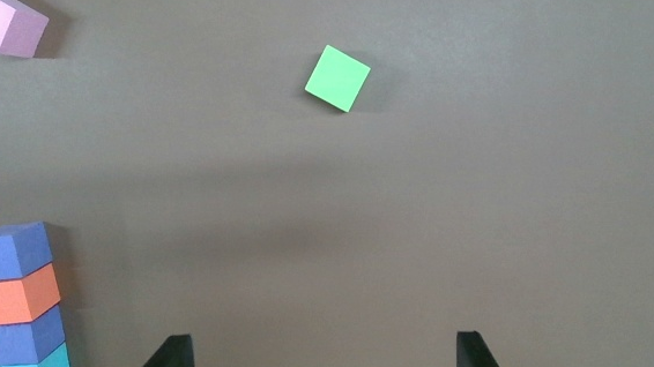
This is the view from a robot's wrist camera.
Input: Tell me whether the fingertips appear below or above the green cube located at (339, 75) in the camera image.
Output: below
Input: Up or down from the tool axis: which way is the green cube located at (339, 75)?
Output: up
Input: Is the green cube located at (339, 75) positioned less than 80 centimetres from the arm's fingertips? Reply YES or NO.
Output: YES
